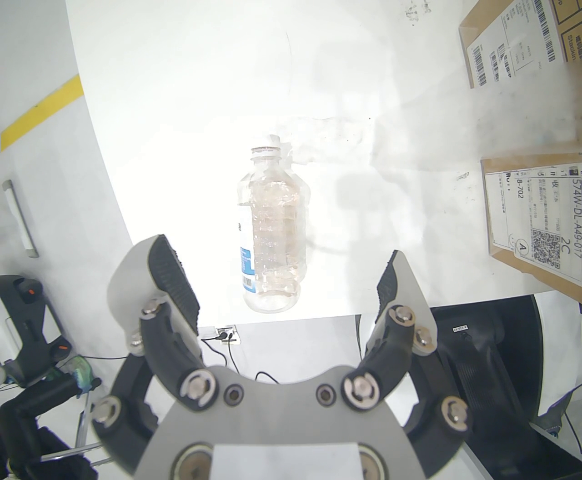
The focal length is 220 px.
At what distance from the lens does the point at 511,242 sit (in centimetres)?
19.1

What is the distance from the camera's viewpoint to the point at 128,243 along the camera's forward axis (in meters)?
1.055

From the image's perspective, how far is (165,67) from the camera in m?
0.246

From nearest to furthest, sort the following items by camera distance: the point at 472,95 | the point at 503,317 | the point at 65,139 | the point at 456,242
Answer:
the point at 472,95
the point at 456,242
the point at 503,317
the point at 65,139

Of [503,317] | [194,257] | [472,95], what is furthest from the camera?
[503,317]

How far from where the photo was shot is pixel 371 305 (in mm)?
276

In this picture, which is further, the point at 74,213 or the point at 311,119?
the point at 74,213

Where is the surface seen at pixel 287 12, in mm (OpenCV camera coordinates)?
(4, -237, 209)

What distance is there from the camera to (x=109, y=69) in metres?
0.258

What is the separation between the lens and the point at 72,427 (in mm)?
1542

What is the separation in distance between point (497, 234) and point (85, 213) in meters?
1.507

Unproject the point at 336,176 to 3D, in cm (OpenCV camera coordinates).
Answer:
(6.0, -7.4, 24.5)

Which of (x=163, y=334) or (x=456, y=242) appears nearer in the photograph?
(x=163, y=334)

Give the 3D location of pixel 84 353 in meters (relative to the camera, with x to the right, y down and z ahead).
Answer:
(-1.320, 0.742, 1.349)

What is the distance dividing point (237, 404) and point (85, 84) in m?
0.423

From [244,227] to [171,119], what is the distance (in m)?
0.176

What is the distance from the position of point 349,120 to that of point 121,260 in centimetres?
127.2

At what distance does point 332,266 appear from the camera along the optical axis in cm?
27.3

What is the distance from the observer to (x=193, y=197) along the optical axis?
0.283m

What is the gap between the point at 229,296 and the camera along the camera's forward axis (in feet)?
1.025

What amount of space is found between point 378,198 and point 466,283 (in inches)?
5.78

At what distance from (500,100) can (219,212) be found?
300mm

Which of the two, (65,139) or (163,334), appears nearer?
(163,334)
